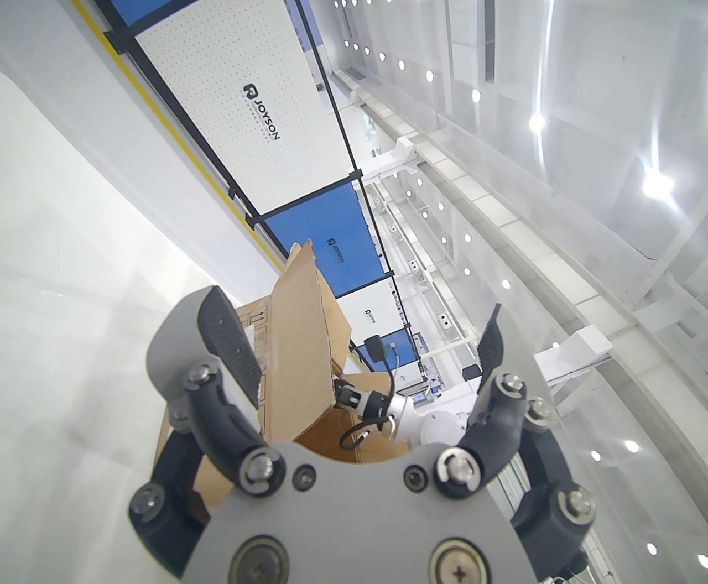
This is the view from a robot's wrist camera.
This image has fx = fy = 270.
> When you look at this photo, can you tell me which of the two, the point at 508,291 or the point at 406,416, is positioned farther away from the camera that took it?
The point at 508,291 is deeper.
> Along the viewing direction, how far away is the point at 379,319, in m?
Approximately 4.17 m.
> Which is closest to the camera between the point at 296,333 and the point at 590,285?
It's the point at 296,333.
> For the point at 355,173 and the point at 73,259, whose distance to the camera is larger?
The point at 355,173 lies farther out.
> The point at 406,416 to the point at 590,285, how far, in m?
I get 8.61 m.
